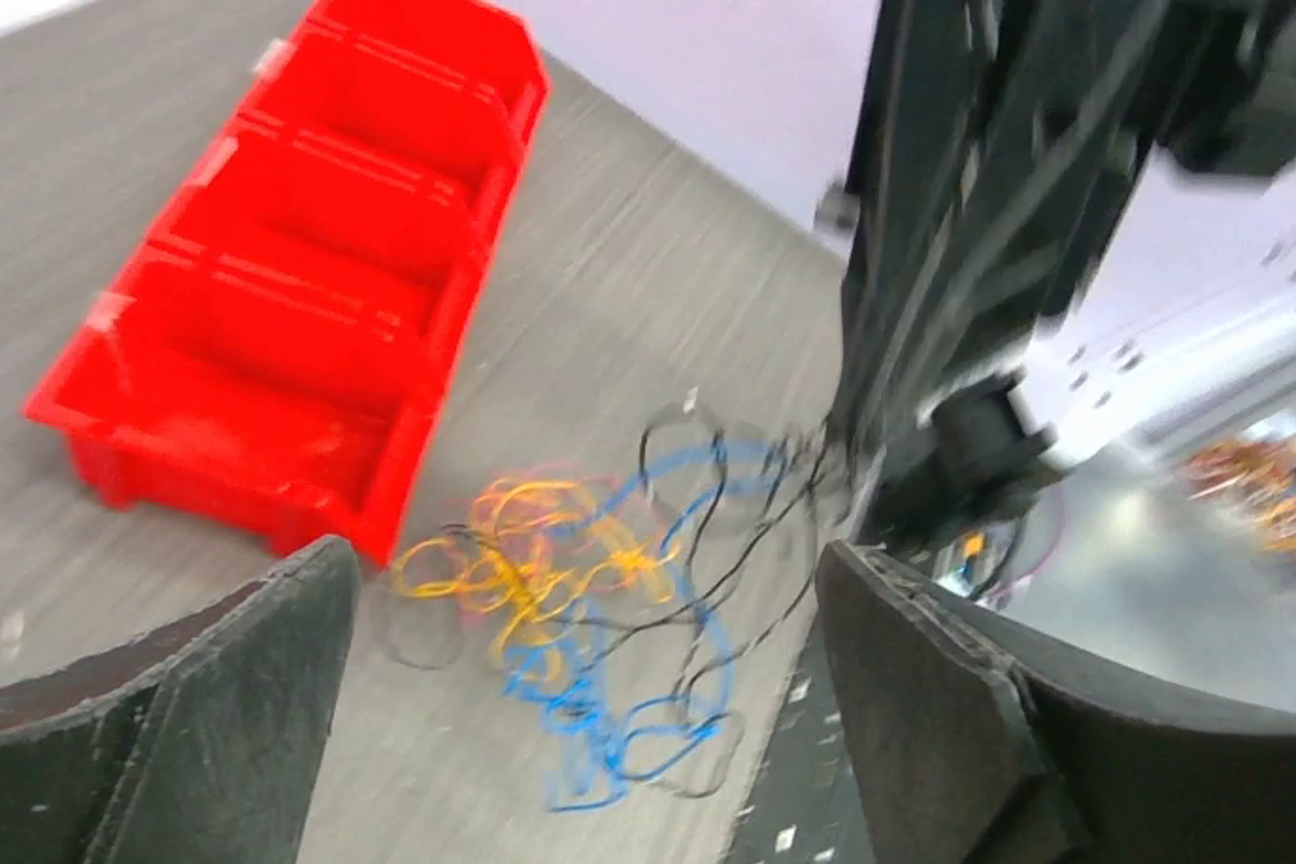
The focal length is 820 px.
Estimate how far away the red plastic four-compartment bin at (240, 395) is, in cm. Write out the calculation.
Physical size ≈ 18.8 cm
Edges: (166, 209), (471, 313)
Apparent size = sqrt((471 - 166)^2 + (313 - 209)^2) = 322 px
Depth = focal length * physical size / apparent size = 820 * 18.8 / 322 = 47.9 cm
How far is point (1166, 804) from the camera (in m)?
0.06
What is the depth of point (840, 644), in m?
0.14
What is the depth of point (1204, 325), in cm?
46.7
